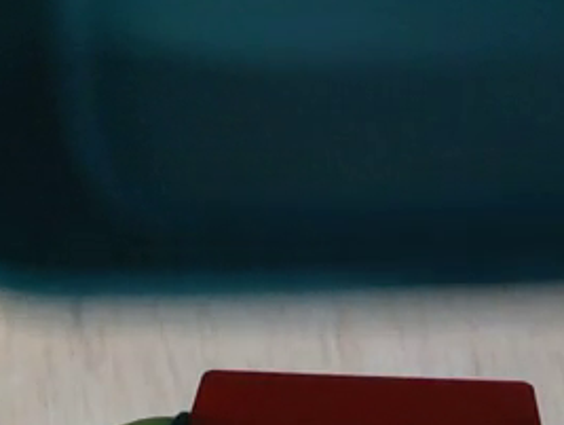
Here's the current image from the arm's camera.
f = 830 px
Checking the spot at (431, 163) against the spot at (294, 402), the farther from the camera turns out to be the spot at (431, 163).
The spot at (345, 100) is at a depth of 21 cm.
From the look of it, the spot at (146, 278) is 17 cm from the camera.
Measured in 3D, the distance from the spot at (508, 330) to the spot at (165, 125) is 10 cm.
The spot at (224, 115) has a depth from the camera of 22 cm.
A straight line from the spot at (345, 100) to the spot at (431, 163) would be 3 cm long.
